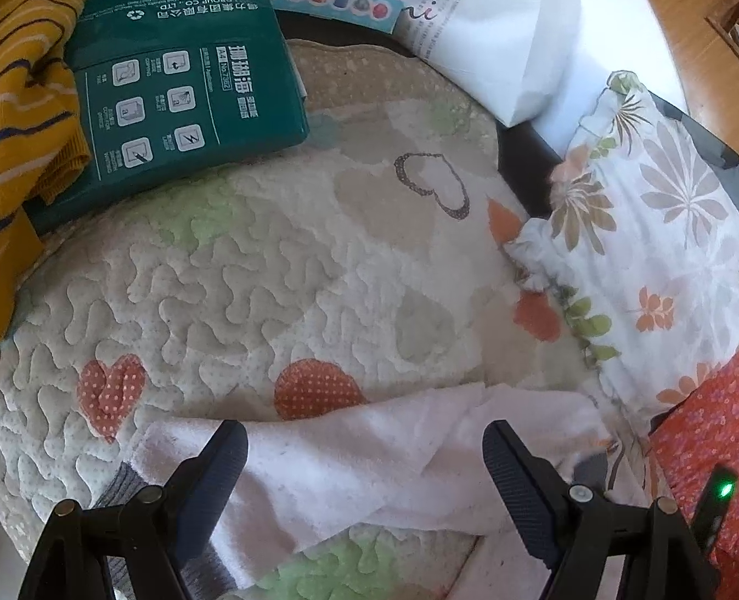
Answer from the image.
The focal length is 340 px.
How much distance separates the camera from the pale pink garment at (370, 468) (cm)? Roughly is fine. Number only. 17
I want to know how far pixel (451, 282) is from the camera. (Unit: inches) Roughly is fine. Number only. 13
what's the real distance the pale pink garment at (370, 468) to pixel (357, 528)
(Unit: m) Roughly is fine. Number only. 0.04
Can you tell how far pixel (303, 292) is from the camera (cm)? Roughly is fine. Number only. 23
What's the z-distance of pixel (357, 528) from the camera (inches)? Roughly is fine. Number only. 7
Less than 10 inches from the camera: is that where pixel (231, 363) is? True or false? True.
